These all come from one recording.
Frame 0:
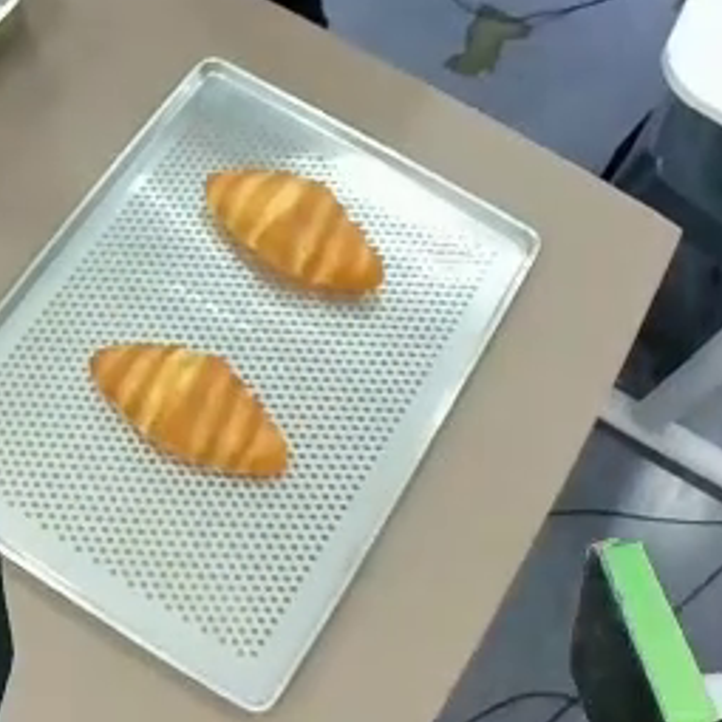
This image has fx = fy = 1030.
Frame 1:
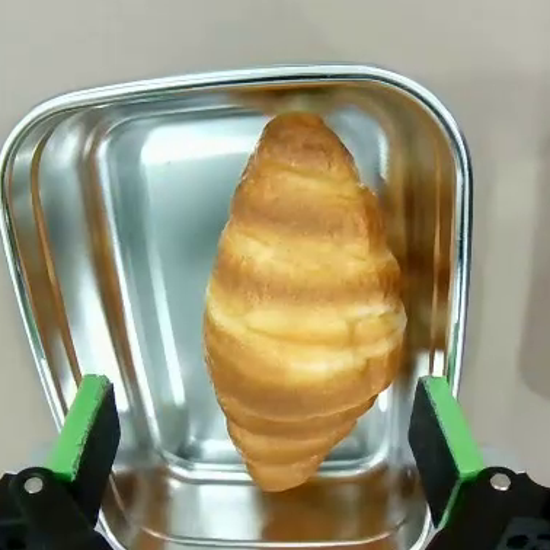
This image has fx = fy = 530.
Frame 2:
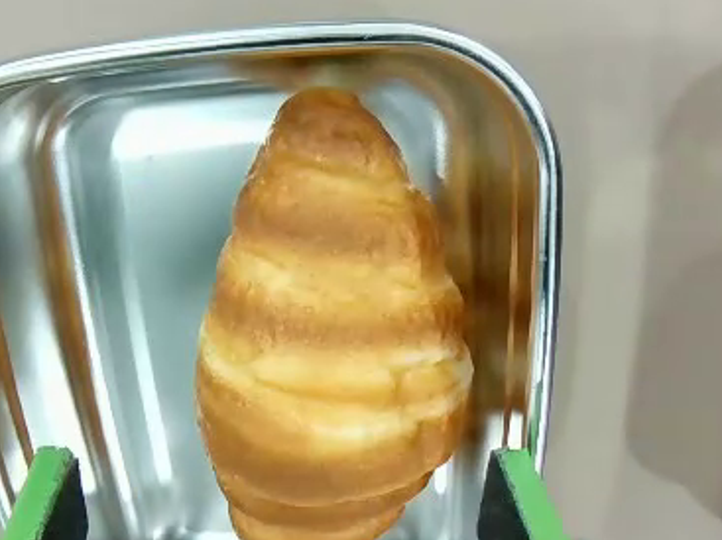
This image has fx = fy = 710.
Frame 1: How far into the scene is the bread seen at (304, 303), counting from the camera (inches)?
It's about 5.9 inches away.
